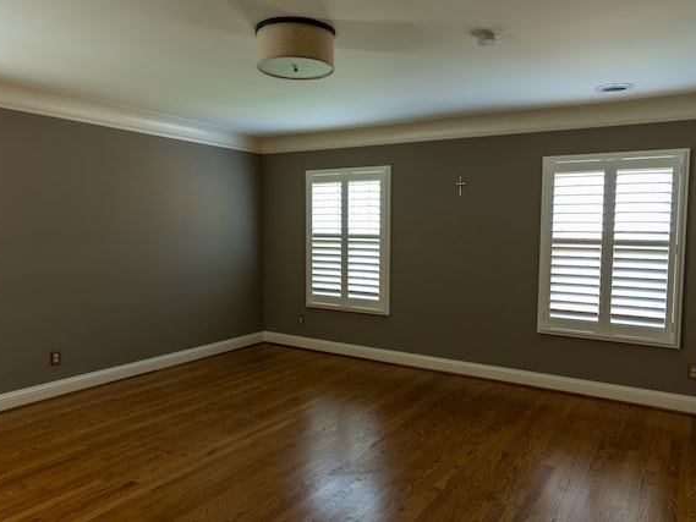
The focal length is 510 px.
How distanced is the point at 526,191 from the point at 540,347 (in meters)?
1.40

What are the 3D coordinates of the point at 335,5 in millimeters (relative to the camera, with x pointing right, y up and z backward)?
(-56, 1190, -2354)

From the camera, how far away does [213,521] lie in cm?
245

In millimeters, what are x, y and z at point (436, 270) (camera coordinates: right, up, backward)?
(875, -97, -5004)

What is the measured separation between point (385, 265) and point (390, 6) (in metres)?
3.19

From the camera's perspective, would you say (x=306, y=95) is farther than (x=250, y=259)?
No

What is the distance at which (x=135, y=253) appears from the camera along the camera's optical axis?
476 centimetres

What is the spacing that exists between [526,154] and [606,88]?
36.2 inches

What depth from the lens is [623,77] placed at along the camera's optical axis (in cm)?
337

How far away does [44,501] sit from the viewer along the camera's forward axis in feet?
8.56

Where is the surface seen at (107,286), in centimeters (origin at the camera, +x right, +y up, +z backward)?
(-215, -23, -453)

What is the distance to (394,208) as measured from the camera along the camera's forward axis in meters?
5.21

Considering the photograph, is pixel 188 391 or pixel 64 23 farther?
pixel 188 391

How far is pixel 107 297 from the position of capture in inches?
179

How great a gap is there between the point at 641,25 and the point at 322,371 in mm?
3825

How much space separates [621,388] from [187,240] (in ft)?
14.0

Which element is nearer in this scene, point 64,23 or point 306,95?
point 64,23

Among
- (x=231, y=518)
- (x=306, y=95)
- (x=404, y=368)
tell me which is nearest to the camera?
(x=231, y=518)

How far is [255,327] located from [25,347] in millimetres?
2571

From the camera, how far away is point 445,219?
491cm

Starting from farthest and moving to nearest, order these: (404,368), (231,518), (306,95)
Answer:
(404,368), (306,95), (231,518)

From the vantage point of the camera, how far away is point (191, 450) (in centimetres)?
322

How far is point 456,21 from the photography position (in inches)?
99.3
